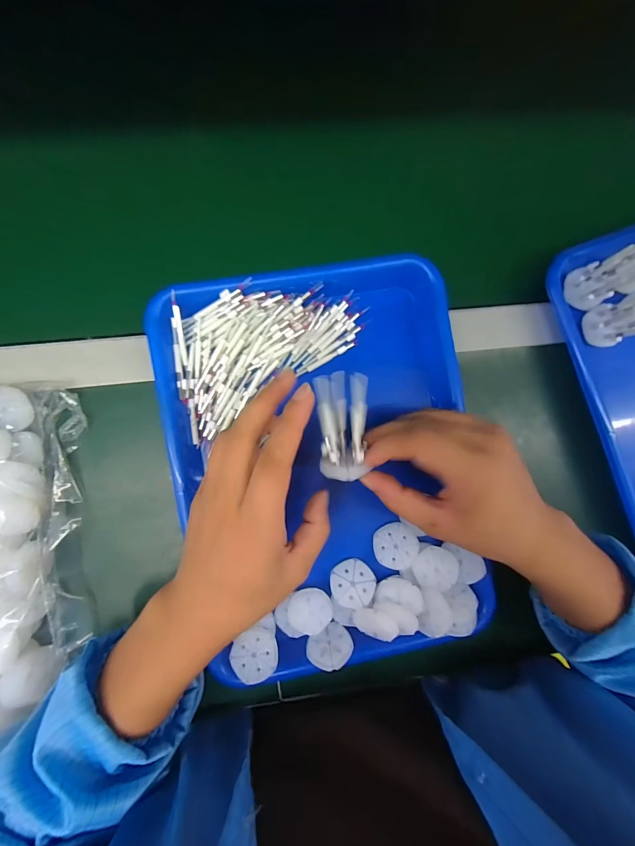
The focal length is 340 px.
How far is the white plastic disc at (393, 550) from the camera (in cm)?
30.1
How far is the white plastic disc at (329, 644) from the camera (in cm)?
28.5
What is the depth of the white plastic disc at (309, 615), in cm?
29.0
